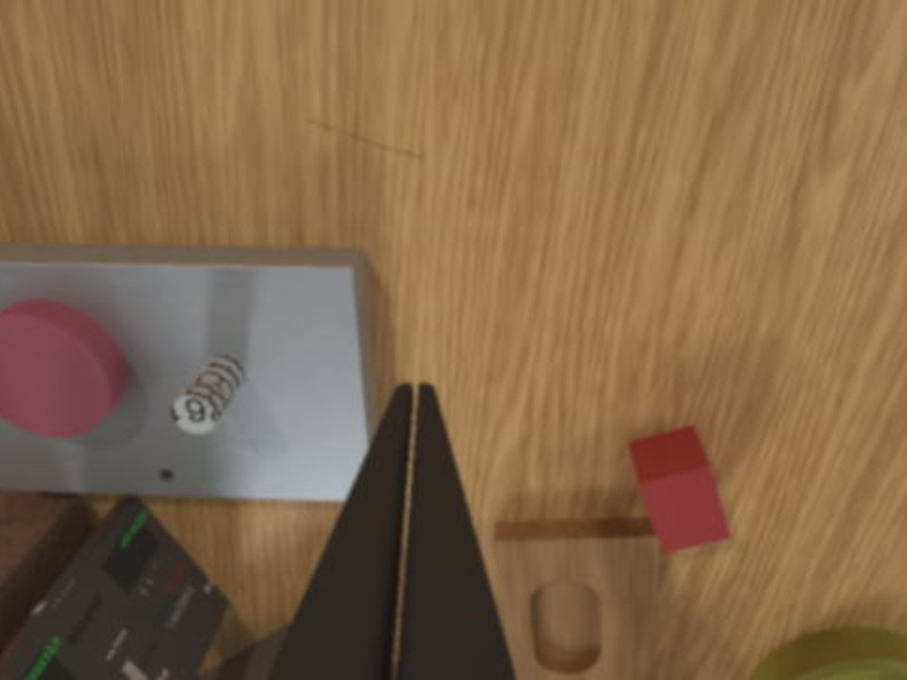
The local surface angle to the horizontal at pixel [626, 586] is 0°.
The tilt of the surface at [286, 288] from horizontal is 0°.
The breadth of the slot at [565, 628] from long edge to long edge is 3 cm.
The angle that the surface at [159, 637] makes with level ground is 90°.
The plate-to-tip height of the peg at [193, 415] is 3 cm.
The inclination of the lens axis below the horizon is 62°.
